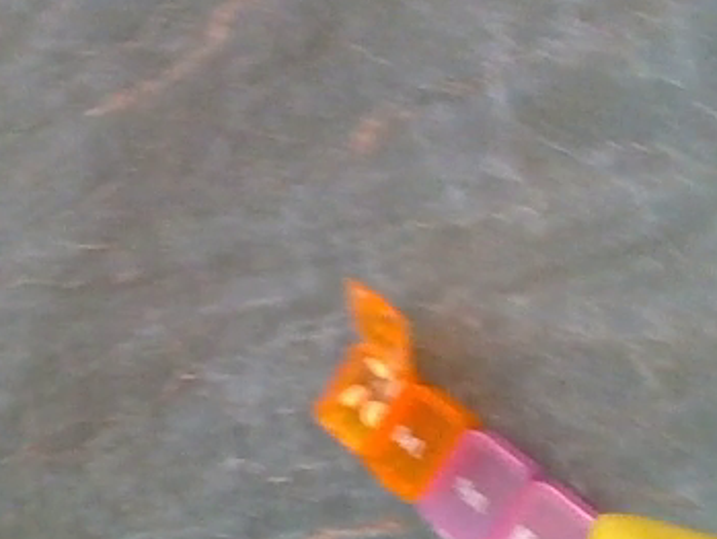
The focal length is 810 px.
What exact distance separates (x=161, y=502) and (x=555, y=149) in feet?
0.829

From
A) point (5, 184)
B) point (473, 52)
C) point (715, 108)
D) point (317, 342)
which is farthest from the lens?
point (5, 184)

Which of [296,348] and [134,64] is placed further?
[134,64]

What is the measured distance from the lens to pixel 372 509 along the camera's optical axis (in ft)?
1.126

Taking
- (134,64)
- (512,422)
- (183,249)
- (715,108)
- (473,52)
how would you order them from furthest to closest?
(134,64), (183,249), (473,52), (512,422), (715,108)

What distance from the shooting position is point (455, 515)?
302 millimetres

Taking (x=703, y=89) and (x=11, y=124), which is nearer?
(x=703, y=89)

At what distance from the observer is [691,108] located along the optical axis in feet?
0.984

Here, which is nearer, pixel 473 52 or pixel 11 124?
pixel 473 52

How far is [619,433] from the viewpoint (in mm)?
300

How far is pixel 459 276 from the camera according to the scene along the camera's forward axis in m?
0.336

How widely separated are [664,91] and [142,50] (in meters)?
0.274

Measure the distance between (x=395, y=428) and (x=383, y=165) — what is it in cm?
11.5

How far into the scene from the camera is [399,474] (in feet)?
1.031

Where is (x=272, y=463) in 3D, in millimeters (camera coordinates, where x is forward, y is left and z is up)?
(370, 40, -89)

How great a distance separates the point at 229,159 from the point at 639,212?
0.196m

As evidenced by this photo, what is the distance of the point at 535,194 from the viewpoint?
1.062 ft

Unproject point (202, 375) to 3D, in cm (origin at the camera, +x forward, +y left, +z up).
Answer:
(39.5, 7.8, -5.3)

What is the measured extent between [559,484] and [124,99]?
0.992ft

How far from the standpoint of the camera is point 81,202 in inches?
17.73

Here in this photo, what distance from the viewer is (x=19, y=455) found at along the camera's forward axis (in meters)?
0.455

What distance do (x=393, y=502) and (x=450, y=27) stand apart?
20.2cm

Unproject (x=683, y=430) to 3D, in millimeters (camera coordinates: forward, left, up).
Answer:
(291, -110, -55)
